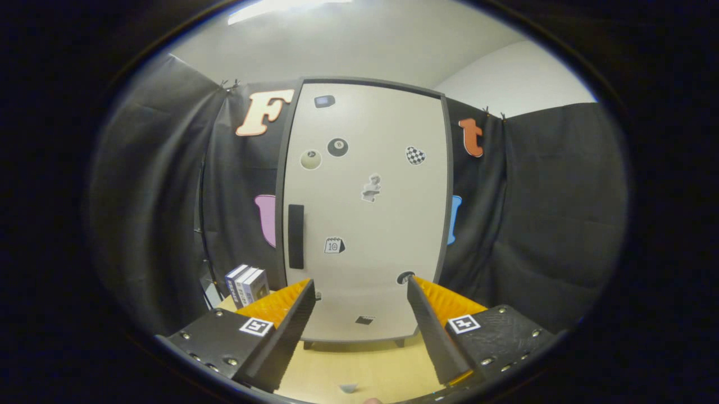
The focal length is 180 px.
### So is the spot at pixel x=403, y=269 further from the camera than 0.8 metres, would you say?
No

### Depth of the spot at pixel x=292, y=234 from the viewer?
Close to 32.5 centimetres.

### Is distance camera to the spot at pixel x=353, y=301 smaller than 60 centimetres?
Yes

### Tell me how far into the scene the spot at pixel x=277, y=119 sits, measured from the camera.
The spot at pixel x=277, y=119 sits about 66.5 centimetres away.

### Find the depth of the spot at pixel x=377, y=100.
Estimated at 33.4 centimetres.

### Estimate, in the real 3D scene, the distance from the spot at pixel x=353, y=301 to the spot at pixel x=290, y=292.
Roughly 32.1 centimetres in a straight line.

